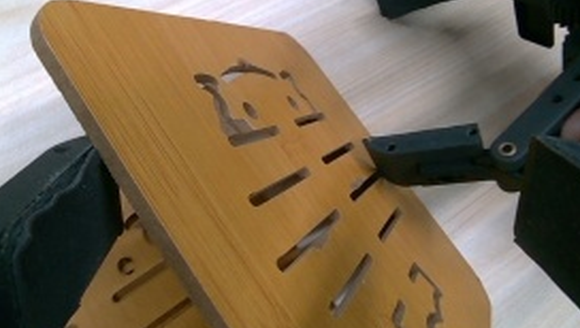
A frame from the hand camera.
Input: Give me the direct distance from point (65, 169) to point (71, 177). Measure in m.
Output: About 0.002 metres
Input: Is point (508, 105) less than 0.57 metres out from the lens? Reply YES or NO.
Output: YES
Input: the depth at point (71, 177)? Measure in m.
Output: About 0.075 metres
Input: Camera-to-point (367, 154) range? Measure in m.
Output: About 0.176 metres
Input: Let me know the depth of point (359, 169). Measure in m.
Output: About 0.163 metres
